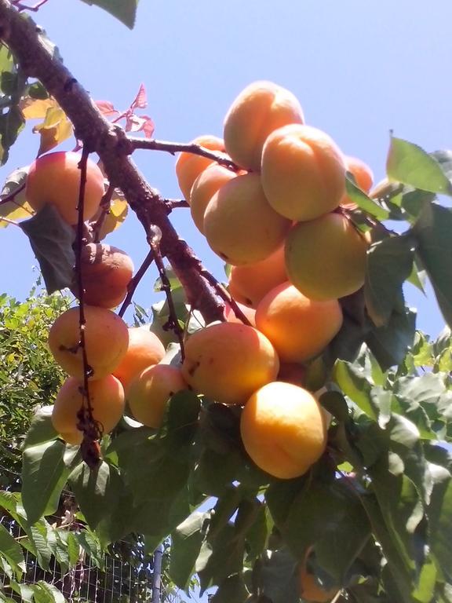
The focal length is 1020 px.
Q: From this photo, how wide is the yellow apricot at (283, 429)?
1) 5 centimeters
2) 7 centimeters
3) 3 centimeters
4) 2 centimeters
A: 1
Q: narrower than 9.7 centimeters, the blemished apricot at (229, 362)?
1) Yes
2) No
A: 1
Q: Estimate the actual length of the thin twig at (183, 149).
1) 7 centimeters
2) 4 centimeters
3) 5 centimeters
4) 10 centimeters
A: 1
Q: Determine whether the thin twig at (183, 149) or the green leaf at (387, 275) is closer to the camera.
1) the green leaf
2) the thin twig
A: 1
